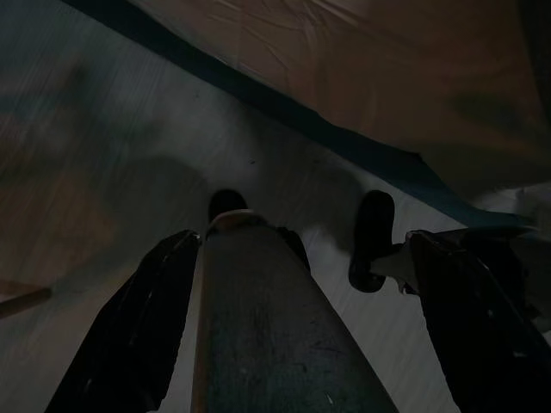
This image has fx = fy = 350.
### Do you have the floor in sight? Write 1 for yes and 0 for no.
1

